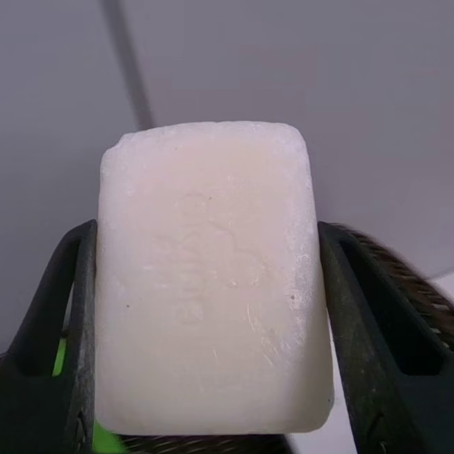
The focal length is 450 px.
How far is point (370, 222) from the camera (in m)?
0.32
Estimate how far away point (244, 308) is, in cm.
10.2
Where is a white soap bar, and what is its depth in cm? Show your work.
Location: (214, 367)
Endpoints: (214, 123), (214, 434)
Size in the image = 434 - 123 = 311 px
True size ≈ 7.4 cm
Distance from the camera = focal length * true size / size in the image = 450 * 7.4 / 311 = 10.7 cm
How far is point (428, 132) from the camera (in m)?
0.28
